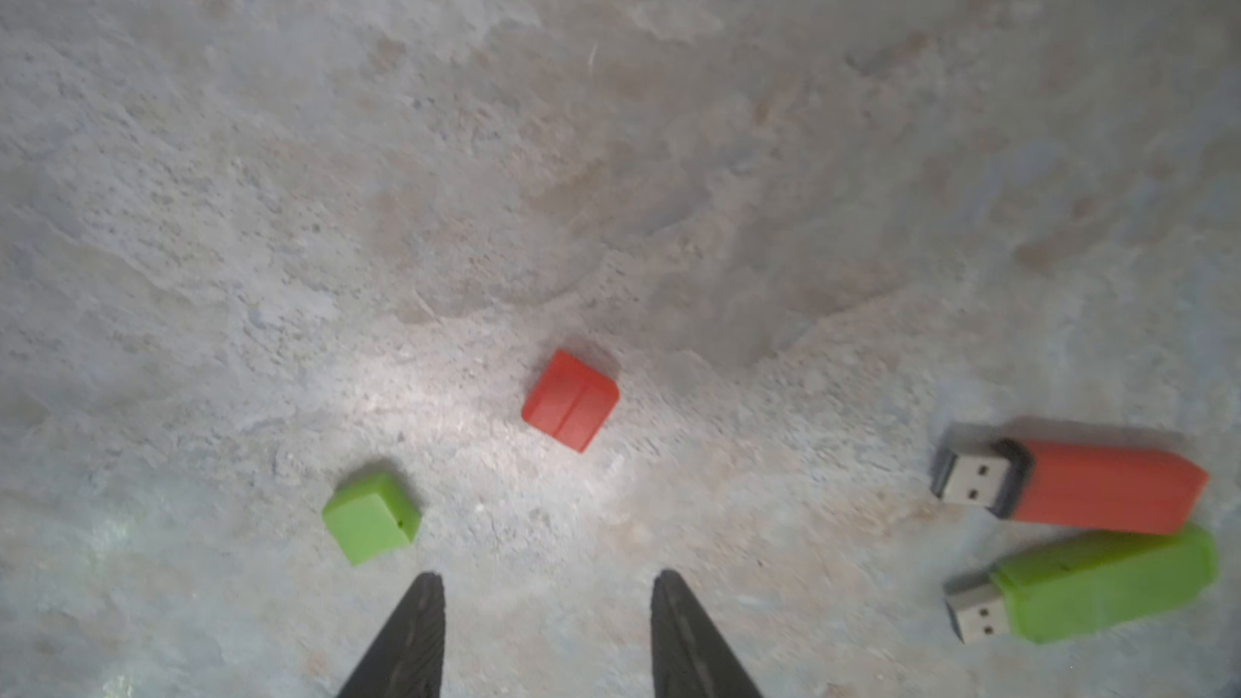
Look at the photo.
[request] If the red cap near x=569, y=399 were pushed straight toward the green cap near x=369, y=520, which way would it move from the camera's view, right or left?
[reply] left
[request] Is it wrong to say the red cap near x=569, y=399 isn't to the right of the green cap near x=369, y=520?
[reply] yes
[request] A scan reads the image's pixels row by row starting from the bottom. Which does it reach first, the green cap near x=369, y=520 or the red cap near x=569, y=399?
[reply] the green cap
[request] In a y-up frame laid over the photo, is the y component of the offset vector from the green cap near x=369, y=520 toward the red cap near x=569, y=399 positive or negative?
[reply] positive
